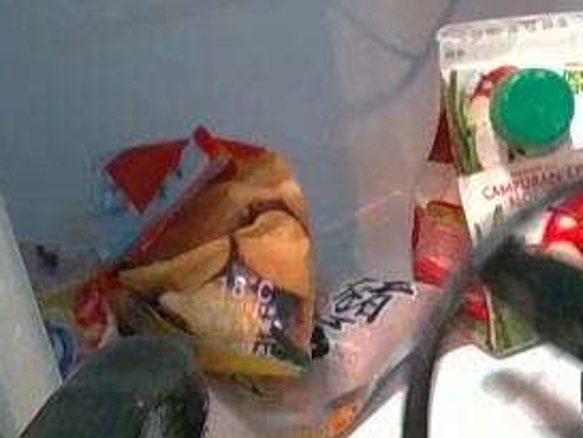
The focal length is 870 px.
Operator: Please determine how far apart point (511, 63) and point (169, 5) are. Give it in m. Leave out the unit.
Robot: 0.159
Operator: How far does point (261, 219) lie from the point of view of this shot (m)? Leave out the unit.
Robot: 0.258
Operator: Please tell me the depth of point (3, 304) as seen from the camera. Give it in m. Leave out the unit.
Robot: 0.122
